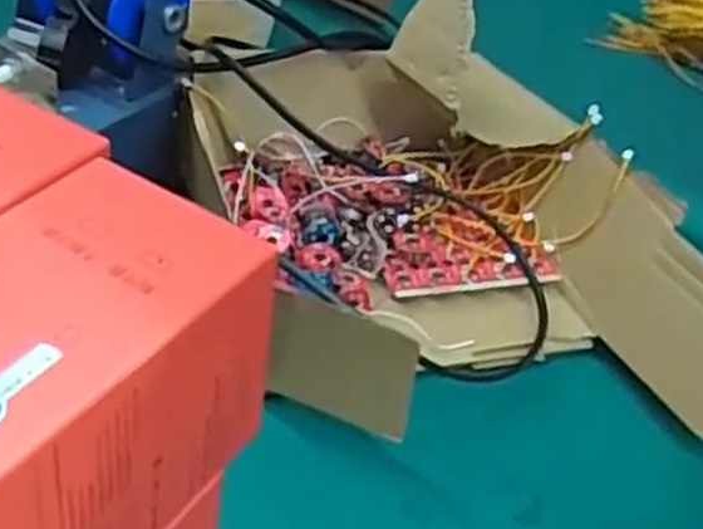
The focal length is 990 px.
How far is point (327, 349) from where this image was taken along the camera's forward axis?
1.389 ft

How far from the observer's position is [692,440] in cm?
48.6

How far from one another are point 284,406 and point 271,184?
0.485ft

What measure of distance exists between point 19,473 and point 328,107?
38.8 centimetres

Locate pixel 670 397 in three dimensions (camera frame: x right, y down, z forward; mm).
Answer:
(146, 60, 485)

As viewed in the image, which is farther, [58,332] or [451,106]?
[451,106]

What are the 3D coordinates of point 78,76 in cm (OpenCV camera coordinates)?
(-15.3, -10.5, 53.4)

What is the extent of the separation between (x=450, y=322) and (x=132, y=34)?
0.23 m

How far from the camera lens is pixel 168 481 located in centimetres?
30.3

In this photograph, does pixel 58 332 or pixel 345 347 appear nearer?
pixel 58 332

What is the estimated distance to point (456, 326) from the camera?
0.52 m

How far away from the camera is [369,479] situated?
44.9cm

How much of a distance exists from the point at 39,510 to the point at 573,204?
0.38 meters

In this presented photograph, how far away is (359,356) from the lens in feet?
1.39

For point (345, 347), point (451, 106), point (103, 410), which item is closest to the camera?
point (103, 410)

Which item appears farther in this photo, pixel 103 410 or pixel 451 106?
pixel 451 106

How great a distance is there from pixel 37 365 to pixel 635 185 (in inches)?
14.15

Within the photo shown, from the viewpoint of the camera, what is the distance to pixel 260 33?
688 millimetres

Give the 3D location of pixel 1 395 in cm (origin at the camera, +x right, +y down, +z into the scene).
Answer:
(-8.7, 3.2, 24.2)

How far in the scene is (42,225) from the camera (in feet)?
0.96

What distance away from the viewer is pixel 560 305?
53.4 centimetres

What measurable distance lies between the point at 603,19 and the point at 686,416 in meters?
0.47

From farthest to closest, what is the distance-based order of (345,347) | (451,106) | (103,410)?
(451,106), (345,347), (103,410)
